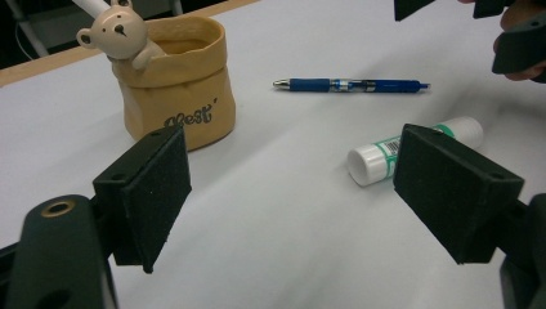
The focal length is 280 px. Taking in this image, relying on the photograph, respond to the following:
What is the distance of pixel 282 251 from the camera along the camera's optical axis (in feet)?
0.518

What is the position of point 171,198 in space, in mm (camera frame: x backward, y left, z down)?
(-83, 30, 13)

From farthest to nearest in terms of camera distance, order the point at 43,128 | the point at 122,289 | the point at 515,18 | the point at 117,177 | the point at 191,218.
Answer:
the point at 43,128
the point at 515,18
the point at 191,218
the point at 122,289
the point at 117,177

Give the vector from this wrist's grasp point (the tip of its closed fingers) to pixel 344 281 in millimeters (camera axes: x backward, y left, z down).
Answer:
(-34, -28, 64)

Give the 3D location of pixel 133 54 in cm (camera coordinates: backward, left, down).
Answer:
(-15.5, 7.8, -5.6)

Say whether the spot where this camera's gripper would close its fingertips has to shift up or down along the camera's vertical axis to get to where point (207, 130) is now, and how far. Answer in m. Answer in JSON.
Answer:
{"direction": "up", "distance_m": 0.020}

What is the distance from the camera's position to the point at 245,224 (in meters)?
0.170

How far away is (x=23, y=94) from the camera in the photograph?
0.924ft

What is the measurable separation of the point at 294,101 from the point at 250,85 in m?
0.052

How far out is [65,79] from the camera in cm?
30.2

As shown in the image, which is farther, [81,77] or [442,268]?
[81,77]

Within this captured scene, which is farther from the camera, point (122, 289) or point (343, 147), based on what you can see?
point (343, 147)

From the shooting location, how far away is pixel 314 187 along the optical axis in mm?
190

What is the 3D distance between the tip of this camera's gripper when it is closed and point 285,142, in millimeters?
112

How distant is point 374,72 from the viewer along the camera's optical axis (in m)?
0.299

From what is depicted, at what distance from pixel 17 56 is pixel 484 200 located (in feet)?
5.981

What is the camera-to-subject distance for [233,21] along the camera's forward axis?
0.415 meters

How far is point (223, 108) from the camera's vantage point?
0.207 m

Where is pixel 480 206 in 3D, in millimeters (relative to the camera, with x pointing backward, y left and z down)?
(-61, -46, 11)

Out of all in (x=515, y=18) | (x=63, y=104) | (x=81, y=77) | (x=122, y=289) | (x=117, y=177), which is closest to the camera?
(x=117, y=177)

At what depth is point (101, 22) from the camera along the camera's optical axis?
14.3cm

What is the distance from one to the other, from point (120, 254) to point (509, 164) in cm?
24.8

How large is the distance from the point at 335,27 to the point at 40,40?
152.0cm

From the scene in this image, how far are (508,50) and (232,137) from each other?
17.8 cm

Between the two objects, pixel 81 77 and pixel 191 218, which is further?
pixel 81 77

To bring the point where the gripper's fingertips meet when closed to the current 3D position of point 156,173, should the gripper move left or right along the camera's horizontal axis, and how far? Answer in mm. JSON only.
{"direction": "left", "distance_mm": 41}
